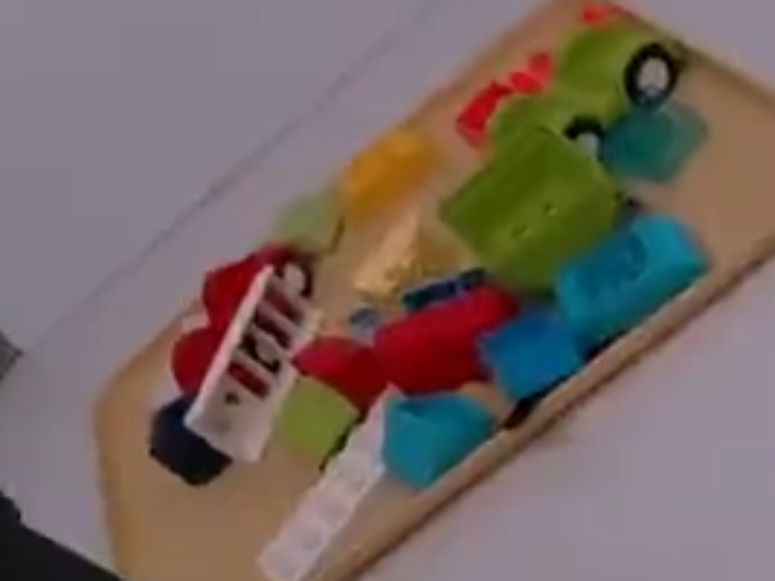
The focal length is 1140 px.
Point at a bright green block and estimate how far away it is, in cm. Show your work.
Pixel: (314, 422)
Endpoints: (295, 452), (332, 390)
Size in the image = sqrt((332 - 295)^2 + (452 - 390)^2) = 72 px
Physical size ≈ 3.3 cm
Distance = focal length * physical size / size in the image = 1140 * 3.3 / 72 = 52.2 cm
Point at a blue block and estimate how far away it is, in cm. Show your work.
Pixel: (631, 277)
Endpoints: (566, 321), (688, 233)
Size in the image = sqrt((688 - 566)^2 + (321 - 233)^2) = 150 px
Physical size ≈ 5.9 cm
Distance = focal length * physical size / size in the image = 1140 * 5.9 / 150 = 44.8 cm
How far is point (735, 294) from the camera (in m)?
0.439
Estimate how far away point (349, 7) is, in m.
0.759
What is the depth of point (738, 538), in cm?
37.5
